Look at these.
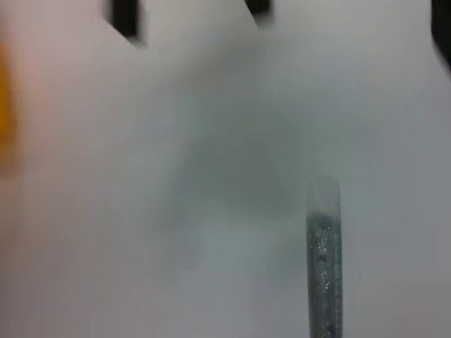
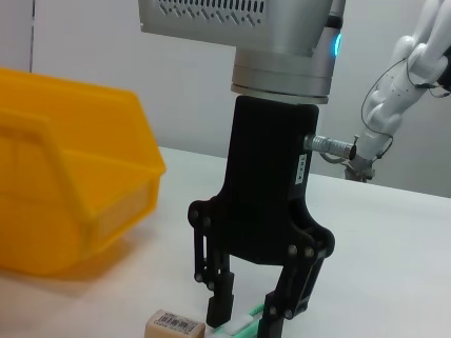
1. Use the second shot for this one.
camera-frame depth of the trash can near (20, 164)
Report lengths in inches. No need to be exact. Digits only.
17
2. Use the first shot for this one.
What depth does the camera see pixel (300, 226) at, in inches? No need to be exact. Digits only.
11
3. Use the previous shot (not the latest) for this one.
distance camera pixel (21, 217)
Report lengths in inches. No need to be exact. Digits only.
12
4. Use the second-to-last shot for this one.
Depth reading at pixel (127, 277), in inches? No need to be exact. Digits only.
11
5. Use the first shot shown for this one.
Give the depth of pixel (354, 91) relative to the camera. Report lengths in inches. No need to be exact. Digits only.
13
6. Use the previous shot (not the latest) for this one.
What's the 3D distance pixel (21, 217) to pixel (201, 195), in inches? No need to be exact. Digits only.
5
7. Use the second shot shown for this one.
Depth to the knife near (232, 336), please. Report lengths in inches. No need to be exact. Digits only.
15
